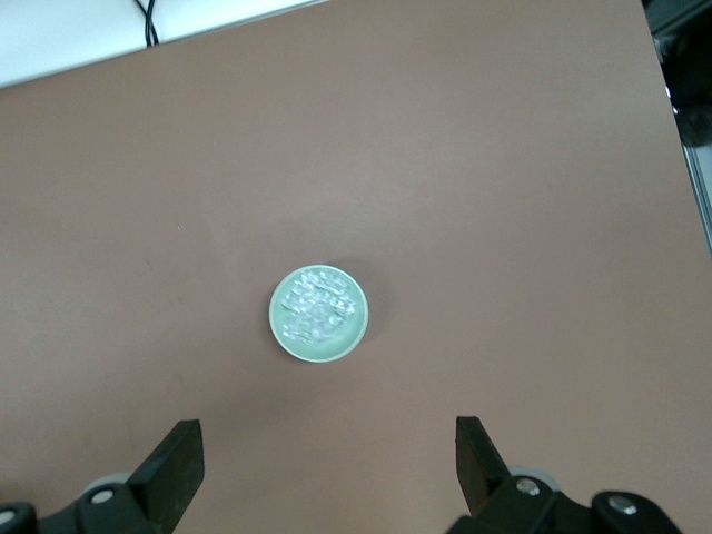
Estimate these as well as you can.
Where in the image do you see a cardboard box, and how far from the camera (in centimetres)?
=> I can't see the cardboard box here.
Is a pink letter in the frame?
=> No.
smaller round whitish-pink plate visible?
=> No.
